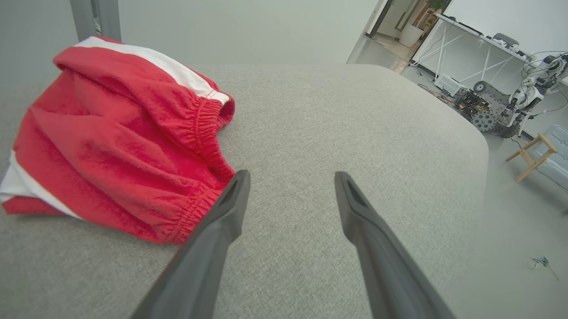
Operator: Distance of the spot at pixel [424, 27] from the lens, in millimetres?
Robot: 3931 millimetres
Operator: Give the pixel coordinates of the garment. Not visible? Then just say not visible.
Robot: [119, 146]
Operator: The spot at pixel [460, 156] — depth, in millimetres?
Robot: 441 millimetres
Operator: Which has the lower depth value, the seat at [333, 110] or the spot at pixel [162, 147]? Not visible? Then just say not visible.
Robot: the spot at pixel [162, 147]
